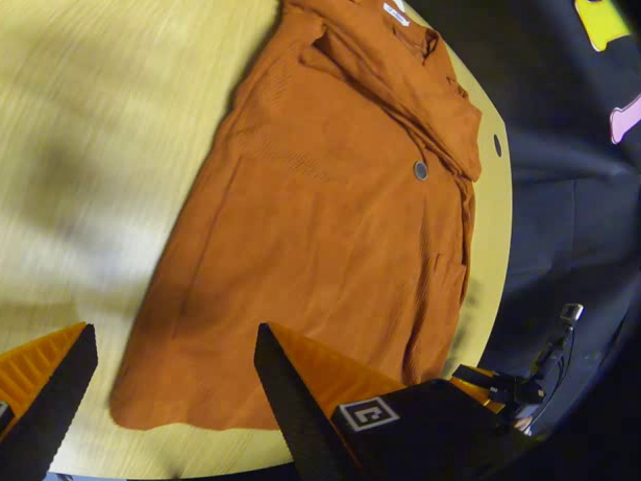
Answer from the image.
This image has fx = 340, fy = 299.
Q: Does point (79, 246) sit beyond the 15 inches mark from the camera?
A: no
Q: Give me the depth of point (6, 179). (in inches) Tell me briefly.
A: In camera coordinates, point (6, 179) has a depth of 4.8 inches.
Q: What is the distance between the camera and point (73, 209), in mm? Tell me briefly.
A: Point (73, 209) lies at roughly 152 millimetres from the camera.
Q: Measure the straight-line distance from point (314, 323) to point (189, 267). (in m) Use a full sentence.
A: Taking depth into account, point (314, 323) and point (189, 267) are 0.118 metres apart.
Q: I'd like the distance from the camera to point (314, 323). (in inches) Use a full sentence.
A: Seen from the camera, point (314, 323) lies at a depth of 10.4 inches.
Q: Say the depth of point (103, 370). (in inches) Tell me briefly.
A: Point (103, 370) appears at a camera distance of 6.6 inches.
